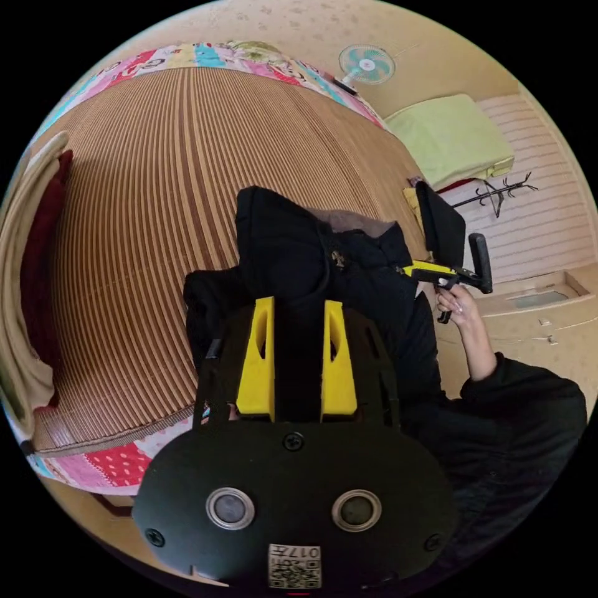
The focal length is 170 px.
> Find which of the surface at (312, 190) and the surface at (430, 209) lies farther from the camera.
The surface at (430, 209).
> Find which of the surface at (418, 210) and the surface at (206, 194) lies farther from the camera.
The surface at (418, 210).
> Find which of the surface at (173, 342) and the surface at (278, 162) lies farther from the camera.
The surface at (278, 162).
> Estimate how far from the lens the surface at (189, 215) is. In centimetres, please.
Roughly 15.7 centimeters from the viewpoint.
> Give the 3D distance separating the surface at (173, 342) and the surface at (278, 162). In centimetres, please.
Looks like 30.0 centimeters.
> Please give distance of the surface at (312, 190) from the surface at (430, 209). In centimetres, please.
About 50.0 centimeters, straight-line.
